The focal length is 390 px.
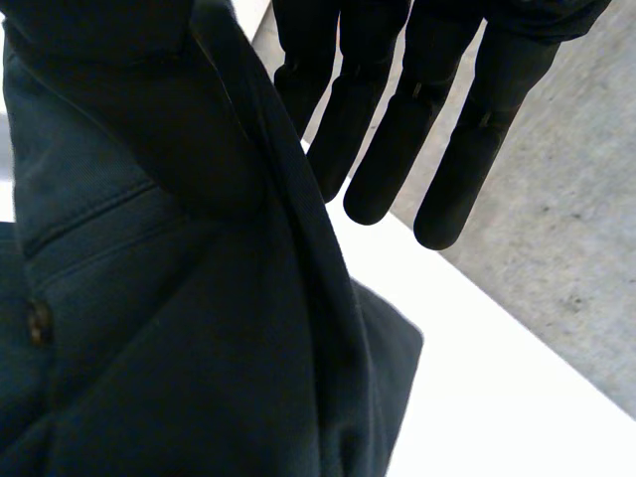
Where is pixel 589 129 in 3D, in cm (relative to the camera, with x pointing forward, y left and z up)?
(51.3, -36.4, 14.0)

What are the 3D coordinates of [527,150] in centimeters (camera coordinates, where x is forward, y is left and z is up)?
(56.0, -30.6, 12.2)

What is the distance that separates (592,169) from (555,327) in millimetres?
224

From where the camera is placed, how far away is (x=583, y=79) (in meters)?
0.514

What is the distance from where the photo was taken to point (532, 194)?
56.0cm

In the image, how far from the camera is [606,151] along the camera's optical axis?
1.655 ft

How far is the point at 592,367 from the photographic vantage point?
526mm

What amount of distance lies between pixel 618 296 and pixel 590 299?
0.031 m

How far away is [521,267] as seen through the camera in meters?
0.576

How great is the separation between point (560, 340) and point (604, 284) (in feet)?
0.319

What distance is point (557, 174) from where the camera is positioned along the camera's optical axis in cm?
53.9

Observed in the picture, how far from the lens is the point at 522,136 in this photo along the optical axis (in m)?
0.562

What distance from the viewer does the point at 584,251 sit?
0.526m

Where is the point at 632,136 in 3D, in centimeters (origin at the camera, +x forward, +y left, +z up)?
(48.7, -40.0, 12.4)

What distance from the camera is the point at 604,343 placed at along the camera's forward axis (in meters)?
0.518
